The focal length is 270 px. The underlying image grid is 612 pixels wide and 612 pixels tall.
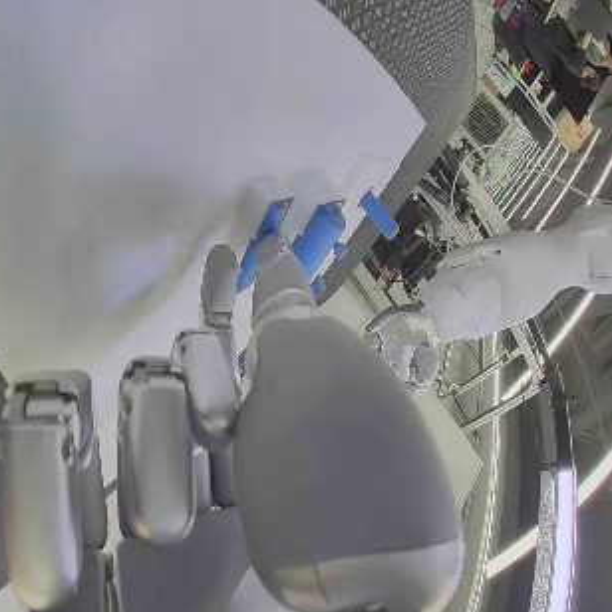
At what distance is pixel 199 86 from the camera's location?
0.210ft

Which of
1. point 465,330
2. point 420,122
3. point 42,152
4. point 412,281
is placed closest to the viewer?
point 42,152

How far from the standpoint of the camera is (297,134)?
117 millimetres

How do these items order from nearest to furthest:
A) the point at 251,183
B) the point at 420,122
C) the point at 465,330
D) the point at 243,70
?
the point at 243,70
the point at 251,183
the point at 420,122
the point at 465,330

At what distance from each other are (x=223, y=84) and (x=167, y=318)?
0.323ft

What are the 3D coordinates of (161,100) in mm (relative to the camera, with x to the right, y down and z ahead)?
(-36, -46, 57)

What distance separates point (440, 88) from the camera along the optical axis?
25.8 cm

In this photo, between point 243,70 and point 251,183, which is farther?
point 251,183

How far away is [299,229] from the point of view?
0.15m

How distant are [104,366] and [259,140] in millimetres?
111

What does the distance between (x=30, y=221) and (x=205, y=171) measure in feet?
0.19

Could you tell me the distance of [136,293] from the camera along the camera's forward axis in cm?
9.5

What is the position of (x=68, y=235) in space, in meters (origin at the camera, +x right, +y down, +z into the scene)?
(-0.065, -0.018, 0.055)

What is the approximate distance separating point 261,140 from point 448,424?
5.011ft

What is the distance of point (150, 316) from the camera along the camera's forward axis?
0.375 feet

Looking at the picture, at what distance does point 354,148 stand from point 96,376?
19.6 cm

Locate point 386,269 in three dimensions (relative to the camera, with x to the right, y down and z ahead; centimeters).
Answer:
(61.6, -22.9, 202.5)

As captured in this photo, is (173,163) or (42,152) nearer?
(42,152)

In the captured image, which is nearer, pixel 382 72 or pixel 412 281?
pixel 382 72

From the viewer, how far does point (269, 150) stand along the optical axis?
109 mm

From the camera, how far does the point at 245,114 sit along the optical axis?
0.09 metres

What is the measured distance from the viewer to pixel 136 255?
83 mm
